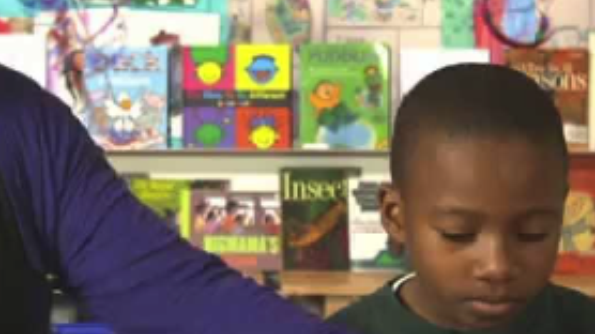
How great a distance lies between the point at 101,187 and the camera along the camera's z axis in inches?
62.4

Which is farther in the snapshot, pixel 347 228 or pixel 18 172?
pixel 347 228

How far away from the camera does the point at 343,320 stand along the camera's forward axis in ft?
5.83

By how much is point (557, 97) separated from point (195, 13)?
2.68ft

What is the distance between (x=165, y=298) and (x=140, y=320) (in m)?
0.04

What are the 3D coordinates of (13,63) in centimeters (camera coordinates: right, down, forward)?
(-63, -23, 332)

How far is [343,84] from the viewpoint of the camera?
132 inches

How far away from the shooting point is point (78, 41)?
3.32 meters

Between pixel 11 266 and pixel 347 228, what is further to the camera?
pixel 347 228

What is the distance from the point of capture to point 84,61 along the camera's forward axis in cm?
332

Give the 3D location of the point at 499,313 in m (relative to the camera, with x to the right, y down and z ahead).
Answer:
(0.21, 0.16, 1.63)

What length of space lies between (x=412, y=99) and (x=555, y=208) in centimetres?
22

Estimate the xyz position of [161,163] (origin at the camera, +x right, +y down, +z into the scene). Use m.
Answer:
(-0.31, -0.01, 3.38)

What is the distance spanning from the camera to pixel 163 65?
10.9ft

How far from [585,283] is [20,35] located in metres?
1.33

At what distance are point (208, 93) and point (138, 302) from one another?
6.09 feet

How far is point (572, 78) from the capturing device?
11.1 ft

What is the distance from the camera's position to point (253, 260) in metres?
3.34

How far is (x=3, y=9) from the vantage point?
3.31 metres

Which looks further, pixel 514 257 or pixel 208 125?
pixel 208 125

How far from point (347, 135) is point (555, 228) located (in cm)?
172
